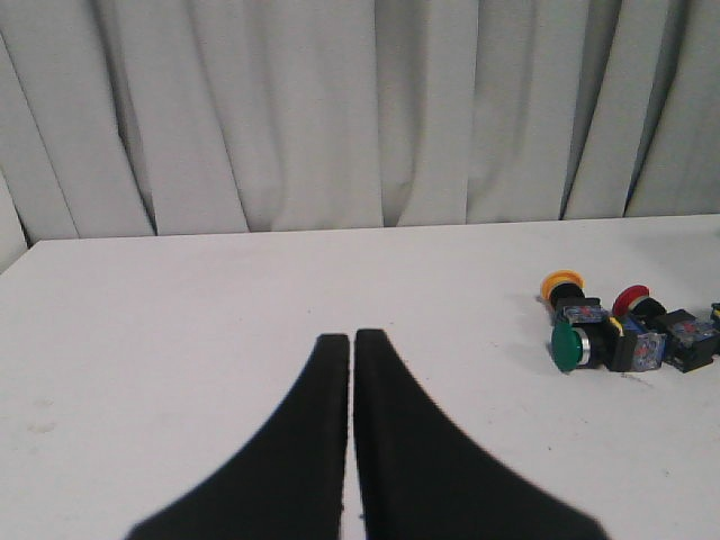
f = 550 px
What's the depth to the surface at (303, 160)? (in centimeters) 65.3 cm
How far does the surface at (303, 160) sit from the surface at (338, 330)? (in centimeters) 22.3 cm
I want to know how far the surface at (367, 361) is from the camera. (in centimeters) 10.7 cm
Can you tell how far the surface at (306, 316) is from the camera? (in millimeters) 558 mm
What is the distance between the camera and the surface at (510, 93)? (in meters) 0.607 m
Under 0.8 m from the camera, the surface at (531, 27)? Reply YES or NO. YES
